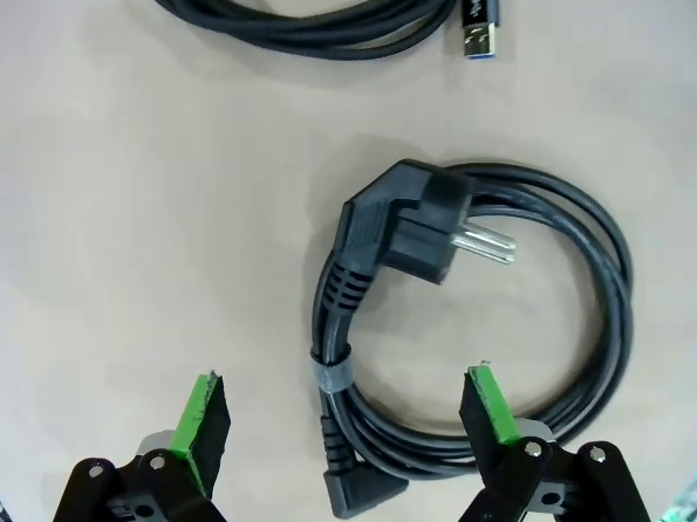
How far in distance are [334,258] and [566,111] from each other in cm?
11.0

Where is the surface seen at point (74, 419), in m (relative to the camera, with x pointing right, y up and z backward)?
(-0.167, -0.095, -0.208)

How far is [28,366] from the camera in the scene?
0.197 meters

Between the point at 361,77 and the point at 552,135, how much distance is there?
7.8 cm

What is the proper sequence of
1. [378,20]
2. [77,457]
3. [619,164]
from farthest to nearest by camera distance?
[77,457], [619,164], [378,20]

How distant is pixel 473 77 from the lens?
14.6cm

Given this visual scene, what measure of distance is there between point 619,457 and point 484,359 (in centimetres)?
10.3

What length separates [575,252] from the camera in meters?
0.166

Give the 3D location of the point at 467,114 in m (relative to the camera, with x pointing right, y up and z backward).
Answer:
(0.045, 0.056, -0.151)

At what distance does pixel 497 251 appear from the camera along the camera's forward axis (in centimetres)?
14.4

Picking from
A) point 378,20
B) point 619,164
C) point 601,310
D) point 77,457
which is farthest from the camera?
point 77,457

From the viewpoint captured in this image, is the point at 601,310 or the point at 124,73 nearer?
the point at 124,73

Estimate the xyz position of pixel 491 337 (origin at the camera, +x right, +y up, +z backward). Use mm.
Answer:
(64, -34, -180)

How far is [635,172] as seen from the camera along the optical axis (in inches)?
6.04

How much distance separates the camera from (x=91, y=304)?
0.181m

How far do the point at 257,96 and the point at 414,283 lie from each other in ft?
0.319

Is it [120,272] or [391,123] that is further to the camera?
[120,272]

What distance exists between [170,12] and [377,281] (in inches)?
5.35

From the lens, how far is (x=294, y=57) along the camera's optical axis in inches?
5.76

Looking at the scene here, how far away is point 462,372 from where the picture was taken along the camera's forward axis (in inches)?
7.31

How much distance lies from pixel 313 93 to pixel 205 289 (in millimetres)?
93

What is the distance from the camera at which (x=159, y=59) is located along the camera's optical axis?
146 mm
